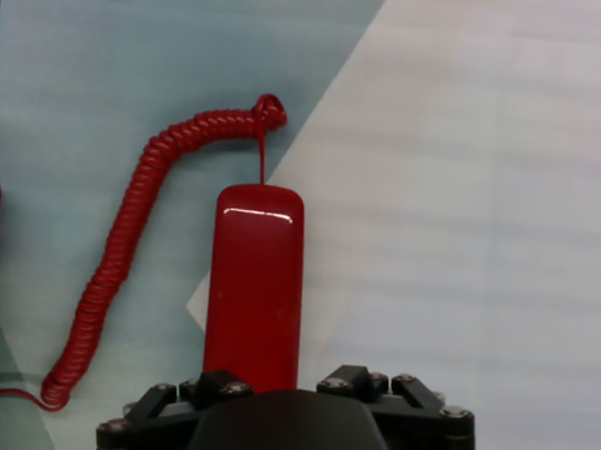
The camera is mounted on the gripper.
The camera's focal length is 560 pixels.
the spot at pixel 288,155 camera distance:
30 cm
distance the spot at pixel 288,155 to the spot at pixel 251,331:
9 cm
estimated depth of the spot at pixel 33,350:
30 cm
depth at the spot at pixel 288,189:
29 cm
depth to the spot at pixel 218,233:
27 cm
